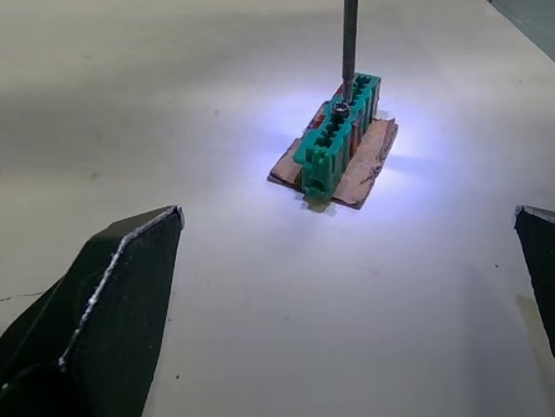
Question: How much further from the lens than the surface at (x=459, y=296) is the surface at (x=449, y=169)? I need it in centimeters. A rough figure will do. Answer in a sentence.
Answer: It's 3 centimeters deeper.

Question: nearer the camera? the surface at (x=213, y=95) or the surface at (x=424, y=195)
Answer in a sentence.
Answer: That would be the surface at (x=424, y=195).

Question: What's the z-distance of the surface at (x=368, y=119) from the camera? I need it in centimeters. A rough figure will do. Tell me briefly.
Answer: 15 centimeters, roughly.

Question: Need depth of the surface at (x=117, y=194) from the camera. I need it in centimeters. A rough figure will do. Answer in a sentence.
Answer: It's about 14 centimeters away.

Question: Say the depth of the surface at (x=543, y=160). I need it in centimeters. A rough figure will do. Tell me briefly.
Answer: 15 centimeters or so.

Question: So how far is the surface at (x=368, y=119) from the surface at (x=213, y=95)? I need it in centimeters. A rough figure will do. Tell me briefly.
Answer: About 6 centimeters apart.

